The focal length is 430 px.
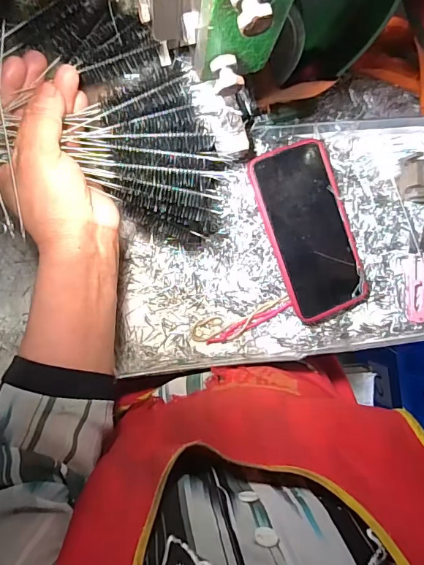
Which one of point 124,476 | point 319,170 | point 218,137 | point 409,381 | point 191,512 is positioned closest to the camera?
point 191,512

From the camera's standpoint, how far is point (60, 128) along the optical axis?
0.916 feet

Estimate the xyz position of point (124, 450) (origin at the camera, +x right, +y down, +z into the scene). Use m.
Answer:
(-0.067, 0.129, 0.327)

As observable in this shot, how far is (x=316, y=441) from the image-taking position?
282 mm

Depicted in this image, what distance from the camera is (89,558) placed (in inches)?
8.88

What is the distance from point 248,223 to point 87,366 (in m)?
0.195

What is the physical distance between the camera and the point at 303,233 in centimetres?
39.8

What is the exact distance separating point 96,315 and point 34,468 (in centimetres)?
10.8

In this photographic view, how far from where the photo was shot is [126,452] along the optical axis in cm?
32.3

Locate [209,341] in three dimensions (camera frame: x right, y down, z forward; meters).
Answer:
(-0.002, 0.057, 0.410)

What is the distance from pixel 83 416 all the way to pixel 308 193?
0.269 meters

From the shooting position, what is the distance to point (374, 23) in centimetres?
31.6

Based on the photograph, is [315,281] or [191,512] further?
[315,281]

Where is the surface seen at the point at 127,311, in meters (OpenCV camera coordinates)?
(-0.079, 0.027, 0.400)

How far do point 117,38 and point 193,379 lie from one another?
28.1cm

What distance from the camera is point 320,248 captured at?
1.323 ft

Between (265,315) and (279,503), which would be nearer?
(279,503)

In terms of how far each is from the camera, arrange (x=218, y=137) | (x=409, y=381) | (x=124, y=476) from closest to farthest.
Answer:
(x=124, y=476) → (x=218, y=137) → (x=409, y=381)

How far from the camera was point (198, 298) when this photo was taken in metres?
0.407

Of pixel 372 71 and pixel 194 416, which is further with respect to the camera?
pixel 372 71

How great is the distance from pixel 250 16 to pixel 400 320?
1.147ft

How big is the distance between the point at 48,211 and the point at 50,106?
0.069 metres

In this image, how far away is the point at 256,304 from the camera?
414 mm
